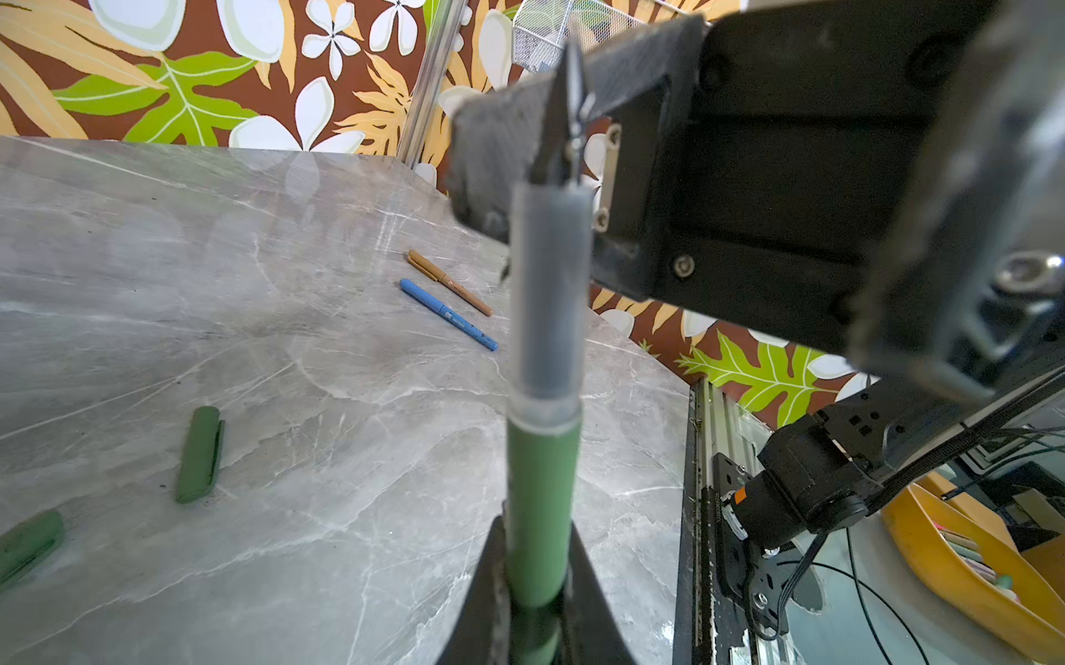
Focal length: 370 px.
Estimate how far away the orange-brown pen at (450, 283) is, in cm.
47.9
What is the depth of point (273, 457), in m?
0.252
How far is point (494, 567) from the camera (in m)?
0.075
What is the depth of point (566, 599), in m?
0.069
